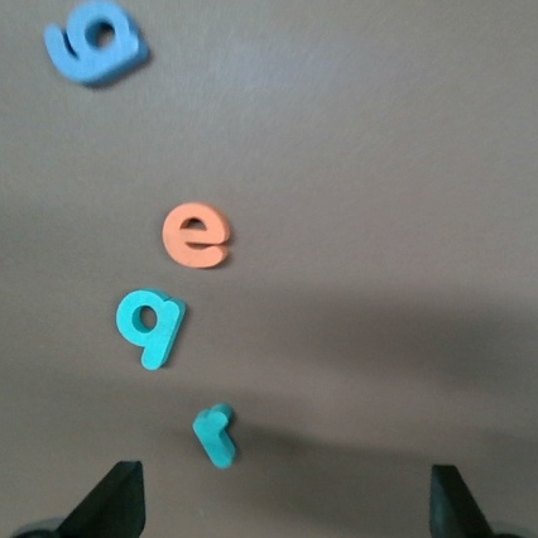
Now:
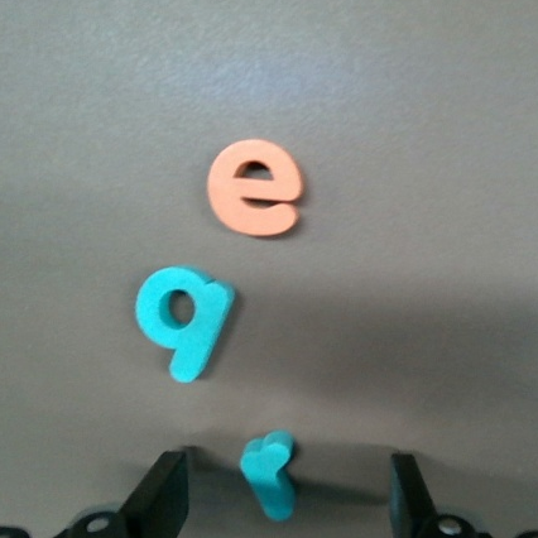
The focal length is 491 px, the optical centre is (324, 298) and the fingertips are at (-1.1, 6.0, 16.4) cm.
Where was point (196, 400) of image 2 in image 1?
[161, 382]
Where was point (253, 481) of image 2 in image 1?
[202, 439]
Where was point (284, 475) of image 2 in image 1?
[225, 434]
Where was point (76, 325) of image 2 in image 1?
[74, 331]
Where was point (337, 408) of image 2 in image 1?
[265, 385]
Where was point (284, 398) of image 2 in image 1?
[226, 380]
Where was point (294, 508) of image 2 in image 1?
[234, 457]
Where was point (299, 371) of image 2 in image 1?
[235, 360]
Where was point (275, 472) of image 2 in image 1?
[218, 433]
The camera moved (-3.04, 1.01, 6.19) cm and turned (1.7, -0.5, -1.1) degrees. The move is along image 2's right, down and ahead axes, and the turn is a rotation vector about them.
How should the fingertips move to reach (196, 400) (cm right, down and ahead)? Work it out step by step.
In image 1: (161, 382)
Lens distortion: small
With the camera's turn undone = (161, 382) rotated by (-1.7, 0.5, 1.1) degrees = (163, 394)
Shift in x = 163 - 196 = -33 px
Pixels from centre = 163 - 324 = -161 px
Depth = (focal length * move right - pixels from centre * move ahead) / shift = (491 * (-3.04) - (-161) * 6.19) / (-33) = (-1492.64 - (-996.59)) / (-33) = -496.05 / (-33) = 15.0 cm
Right of the camera = (x - centre x) * depth / focal length = (196 - 324) * 15.0 / 491 = -3.9 cm
Down from the camera = (y - centre y) * depth / focal length = (400 - 298) * 15.0 / 491 = 3.1 cm
Offset = (right, down, depth) - fingertips = (-3.9, 3.1, 15.0) - (-1.1, 6.0, 16.4) = (-2.8, -2.9, -1.4) cm
Between the fingers? no
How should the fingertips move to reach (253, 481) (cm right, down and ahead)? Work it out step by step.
In image 1: (202, 439)
Lens distortion: small
With the camera's turn undone = (202, 439) rotated by (-1.7, 0.5, 1.1) degrees = (203, 452)
Shift in x = 203 - 253 = -50 px
Pixels from centre = 203 - 324 = -121 px
Depth = (focal length * move right - pixels from centre * move ahead) / shift = (491 * (-3.04) - (-121) * 6.19) / (-50) = (-1492.64 - (-748.99)) / (-50) = -743.65 / (-50) = 14.9 cm
Right of the camera = (x - centre x) * depth / focal length = (253 - 324) * 14.9 / 491 = -2.2 cm
Down from the camera = (y - centre y) * depth / focal length = (481 - 298) * 14.9 / 491 = 5.6 cm
Offset = (right, down, depth) - fingertips = (-2.2, 5.6, 14.9) - (-1.1, 6.0, 16.4) = (-1.1, -0.4, -1.5) cm
Between the fingers? yes
